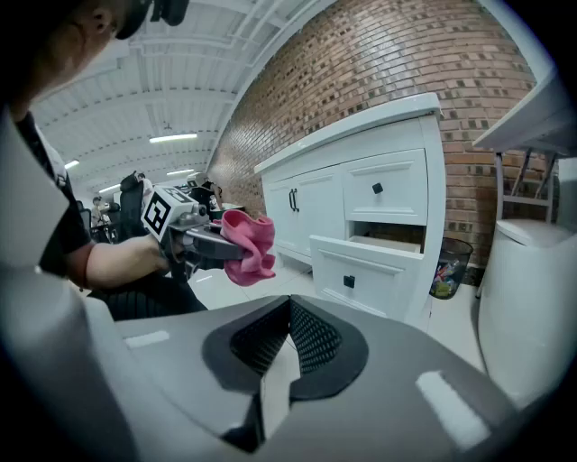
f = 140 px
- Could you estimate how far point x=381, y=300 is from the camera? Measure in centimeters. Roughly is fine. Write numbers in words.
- twenty-seven centimetres
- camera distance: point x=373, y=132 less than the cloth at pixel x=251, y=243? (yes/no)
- no
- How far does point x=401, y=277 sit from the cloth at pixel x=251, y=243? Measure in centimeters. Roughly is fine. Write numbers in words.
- twenty-nine centimetres
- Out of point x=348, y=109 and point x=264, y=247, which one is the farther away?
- point x=348, y=109
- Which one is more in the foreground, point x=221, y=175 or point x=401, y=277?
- point x=401, y=277
